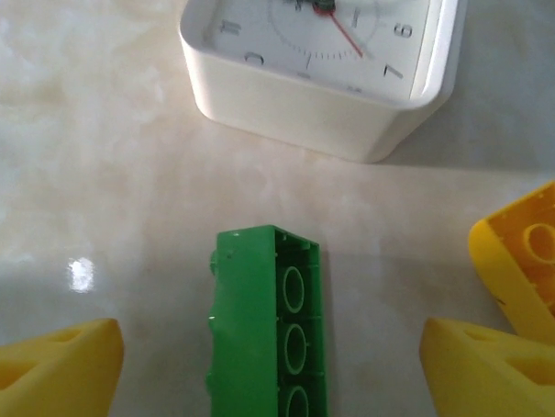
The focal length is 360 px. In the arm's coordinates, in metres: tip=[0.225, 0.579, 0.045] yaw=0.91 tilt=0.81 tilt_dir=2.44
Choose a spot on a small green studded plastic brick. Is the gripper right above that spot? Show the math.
Small green studded plastic brick: at (266, 325)
Going straight down, the gripper lands at: (273, 336)
Error right in the image ≈ -0.002 m
Error up in the image ≈ 0.002 m
Image right, in the arm's axes = (cos(yaw), sin(yaw)) = (cos(0.91), sin(0.91)) = (0.614, 0.790)
Image up, in the arm's axes = (-sin(yaw), cos(yaw)) = (-0.790, 0.614)
Move = error right × image right + error up × image up = -0.002 × (0.614, 0.790) + 0.002 × (-0.790, 0.614) = (-0.003, 0.000) m
Goal = tip + move = (0.225, 0.579) + (-0.003, 0.000) = (0.222, 0.579) m
Length of the move = √((-0.003)² + 0.000²) = 0.003 m
Lined up (within 0.02 m)? 0.003 < 0.02, so yes
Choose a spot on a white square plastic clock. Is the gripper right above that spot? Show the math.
White square plastic clock: at (316, 59)
Going straight down, the gripper lands at: (273, 336)
Error right in the image ≈ 0.016 m
Error up in the image ≈ 0.088 m
Image right, in the arm's axes = (cos(yaw), sin(yaw)) = (cos(0.91), sin(0.91)) = (0.614, 0.790)
Image up, in the arm's axes = (-sin(yaw), cos(yaw)) = (-0.790, 0.614)
Move = error right × image right + error up × image up = 0.016 × (0.614, 0.790) + 0.088 × (-0.790, 0.614) = (-0.060, 0.067) m
Goal = tip + move = (0.225, 0.579) + (-0.060, 0.067) = (0.165, 0.646) m
Length of the move = √((-0.060)² + 0.067²) = 0.090 m
Lined up (within 0.02 m)? 0.090 ≥ 0.02, so no
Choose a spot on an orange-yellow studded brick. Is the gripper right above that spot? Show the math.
Orange-yellow studded brick: at (527, 252)
Going straight down, the gripper lands at: (273, 336)
Error right in the image ≈ 0.081 m
Error up in the image ≈ 0.025 m
Image right, in the arm's axes = (cos(yaw), sin(yaw)) = (cos(0.91), sin(0.91)) = (0.614, 0.790)
Image up, in the arm's axes = (-sin(yaw), cos(yaw)) = (-0.790, 0.614)
Move = error right × image right + error up × image up = 0.081 × (0.614, 0.790) + 0.025 × (-0.790, 0.614) = (0.030, 0.079) m
Goal = tip + move = (0.225, 0.579) + (0.030, 0.079) = (0.255, 0.658) m
Length of the move = √(0.030² + 0.079²) = 0.085 m
Lined up (within 0.02 m)? 0.085 ≥ 0.02, so no
